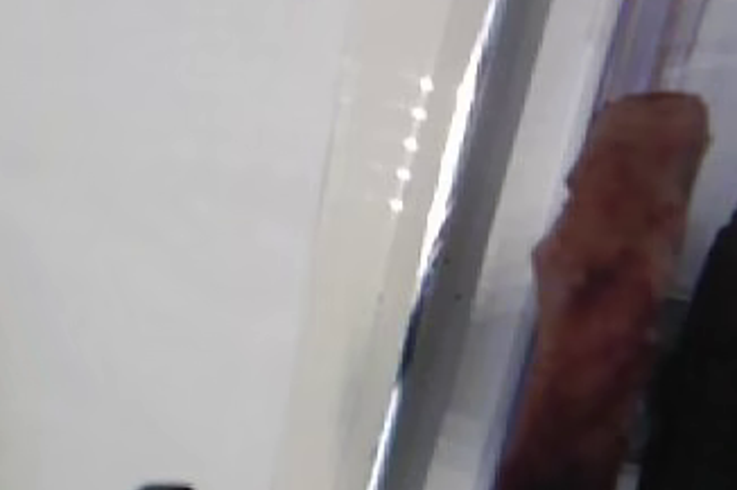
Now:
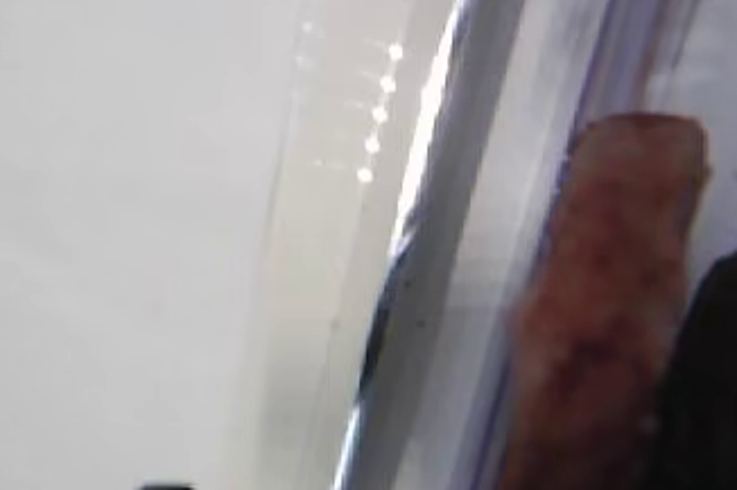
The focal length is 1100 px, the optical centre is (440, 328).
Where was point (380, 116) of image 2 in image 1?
[419, 115]
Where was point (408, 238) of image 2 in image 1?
[445, 216]
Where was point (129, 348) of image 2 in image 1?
[196, 320]
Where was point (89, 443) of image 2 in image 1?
[159, 407]
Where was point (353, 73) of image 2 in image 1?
[395, 75]
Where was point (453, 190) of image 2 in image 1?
[487, 174]
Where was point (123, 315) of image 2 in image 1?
[190, 289]
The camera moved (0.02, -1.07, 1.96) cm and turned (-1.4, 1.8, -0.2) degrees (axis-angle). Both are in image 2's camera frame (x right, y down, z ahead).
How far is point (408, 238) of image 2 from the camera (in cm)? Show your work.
In image 1: (445, 216)
Lens distortion: small
With the camera's turn undone = (445, 216) rotated by (1.4, -1.8, 0.2) degrees = (411, 189)
Disparity in y = 189 - 238 = -49 px
Pixels from centre = 189 - 328 = -139 px
Depth = (focal length * move down - pixels from centre * move ahead) / disparity = (1100 * (-1.07) - (-139) * 1.96) / (-49) = (-1177 - (-272.44)) / (-49) = -904.56 / (-49) = 18.5 cm
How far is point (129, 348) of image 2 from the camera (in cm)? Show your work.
In image 1: (196, 320)
Lens distortion: small
With the camera's turn undone = (196, 320) rotated by (1.4, -1.8, 0.2) degrees = (159, 292)
Disparity in y = 292 - 348 = -56 px
Pixels from centre = 292 - 328 = -36 px
Depth = (focal length * move down - pixels from centre * move ahead) / disparity = (1100 * (-1.07) - (-36) * 1.96) / (-56) = (-1177 - (-70.56)) / (-56) = -1106.44 / (-56) = 19.8 cm
